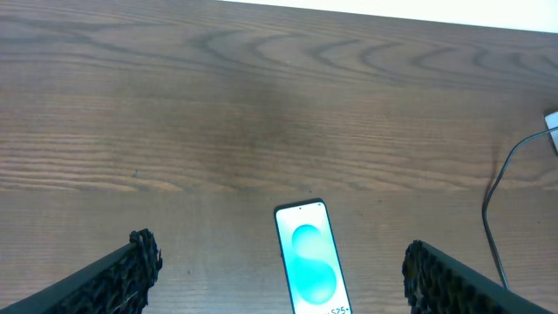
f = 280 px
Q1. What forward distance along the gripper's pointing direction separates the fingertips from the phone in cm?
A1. 22.6 cm

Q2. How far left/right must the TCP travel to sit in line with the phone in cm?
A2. right by 3.6 cm

